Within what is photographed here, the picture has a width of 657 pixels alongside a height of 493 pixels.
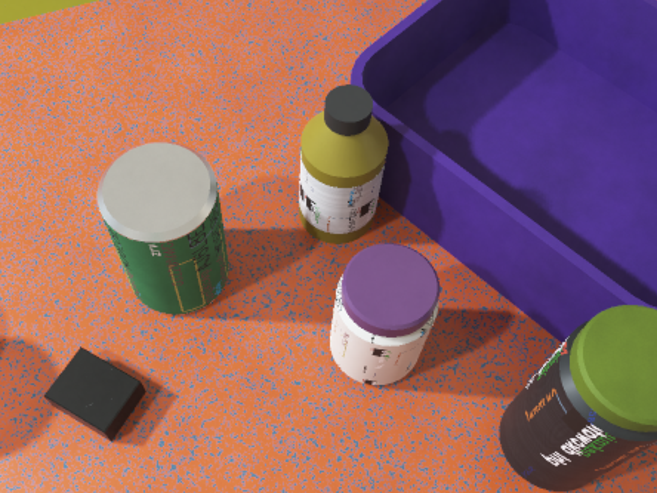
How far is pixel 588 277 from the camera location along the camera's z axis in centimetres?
46.7

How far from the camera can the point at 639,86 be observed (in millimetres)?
634

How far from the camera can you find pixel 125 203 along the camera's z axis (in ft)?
1.453

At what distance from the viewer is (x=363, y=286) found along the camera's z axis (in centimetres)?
43.9

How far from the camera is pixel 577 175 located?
1.977 ft

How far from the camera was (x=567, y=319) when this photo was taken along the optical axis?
0.509m

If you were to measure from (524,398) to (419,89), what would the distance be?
298 millimetres

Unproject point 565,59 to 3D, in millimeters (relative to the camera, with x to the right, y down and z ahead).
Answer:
(200, -157, 663)

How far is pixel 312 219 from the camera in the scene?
0.547m

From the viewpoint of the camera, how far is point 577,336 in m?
0.383

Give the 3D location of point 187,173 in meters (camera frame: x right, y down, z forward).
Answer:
(-0.087, -0.044, 0.456)

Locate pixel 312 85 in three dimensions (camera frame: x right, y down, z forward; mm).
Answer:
(-14, -135, 641)

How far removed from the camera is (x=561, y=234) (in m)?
0.574
